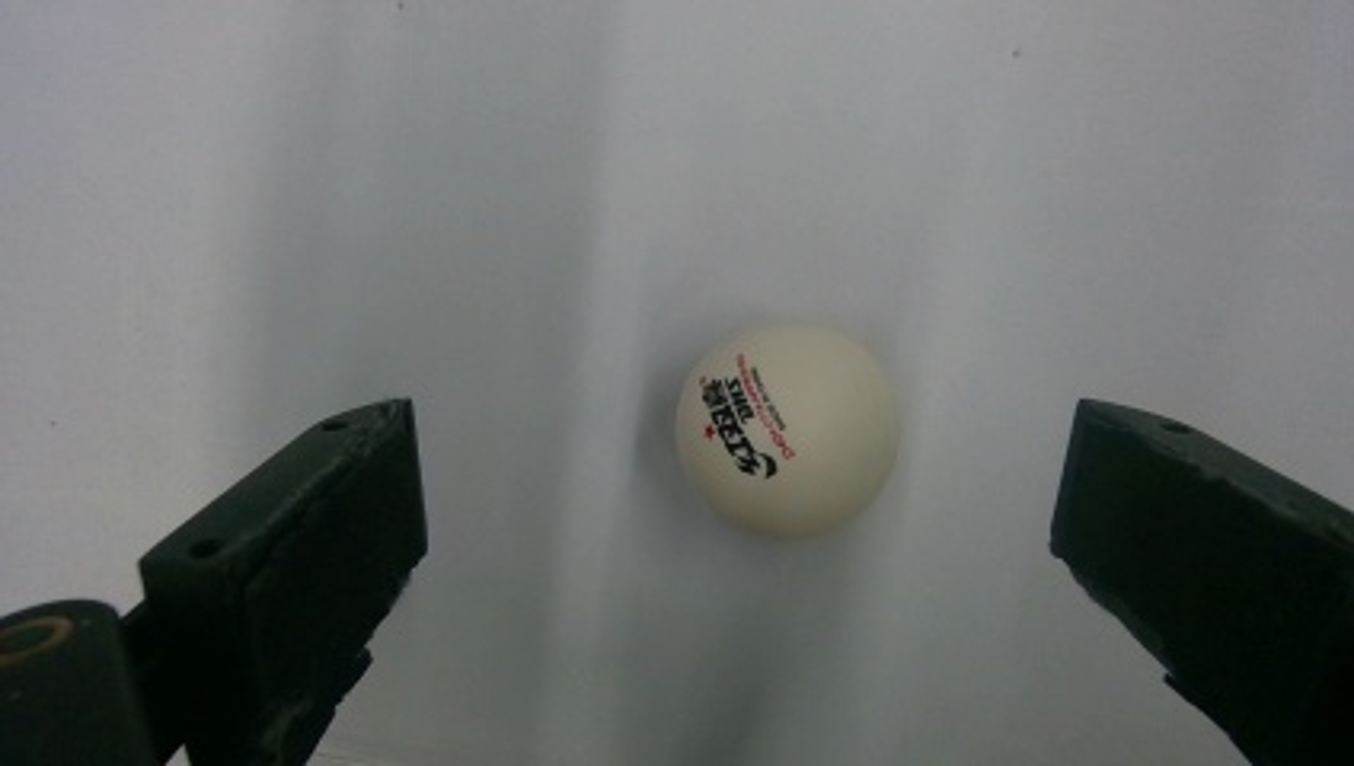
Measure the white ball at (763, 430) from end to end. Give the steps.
True span ≈ 3.8 cm
Edge pixels: (678, 430), (895, 430)
Apparent span = 895 - 678 = 217 px
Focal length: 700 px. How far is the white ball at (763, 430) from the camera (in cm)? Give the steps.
Distance from the camera = focal length × true span / apparent span = 700 × 3.8 / 217 = 12.3 cm
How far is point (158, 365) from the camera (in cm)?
16.8
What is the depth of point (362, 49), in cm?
15.3
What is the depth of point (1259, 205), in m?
0.141
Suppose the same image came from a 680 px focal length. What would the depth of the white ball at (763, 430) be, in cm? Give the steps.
Distance from the camera = focal length × true span / apparent span = 680 × 3.8 / 217 = 11.9 cm
